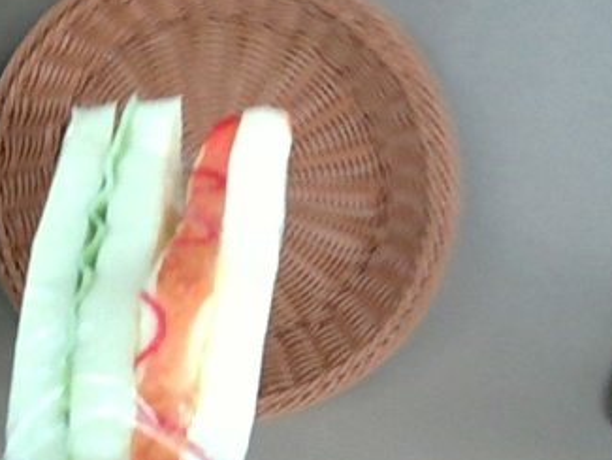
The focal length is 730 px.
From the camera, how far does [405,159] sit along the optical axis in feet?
1.503

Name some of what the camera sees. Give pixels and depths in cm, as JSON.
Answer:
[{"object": "sandwich", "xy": [153, 387], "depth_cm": 12.1}, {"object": "basket", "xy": [371, 142], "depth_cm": 48.0}]

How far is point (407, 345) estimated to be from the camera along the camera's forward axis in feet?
1.730

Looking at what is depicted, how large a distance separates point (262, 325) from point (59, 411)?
39 millimetres

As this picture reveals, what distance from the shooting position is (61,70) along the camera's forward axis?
0.441 meters

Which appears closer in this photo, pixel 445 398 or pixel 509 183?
pixel 509 183

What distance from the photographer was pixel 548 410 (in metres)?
0.541

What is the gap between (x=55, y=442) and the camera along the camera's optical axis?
0.388ft

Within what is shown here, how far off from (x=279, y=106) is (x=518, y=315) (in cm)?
22.0

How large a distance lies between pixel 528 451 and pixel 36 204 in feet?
1.281

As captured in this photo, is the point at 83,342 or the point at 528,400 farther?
the point at 528,400

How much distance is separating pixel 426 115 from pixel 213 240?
0.315 metres

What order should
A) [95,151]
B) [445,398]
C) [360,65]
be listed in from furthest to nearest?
[445,398]
[360,65]
[95,151]

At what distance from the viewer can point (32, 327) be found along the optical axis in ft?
0.423

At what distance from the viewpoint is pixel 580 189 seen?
50.0 centimetres

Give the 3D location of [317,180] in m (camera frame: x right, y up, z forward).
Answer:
(0.006, 0.033, 0.484)

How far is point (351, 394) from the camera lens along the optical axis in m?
0.537

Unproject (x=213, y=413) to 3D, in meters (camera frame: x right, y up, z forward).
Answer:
(-0.016, -0.032, 0.124)
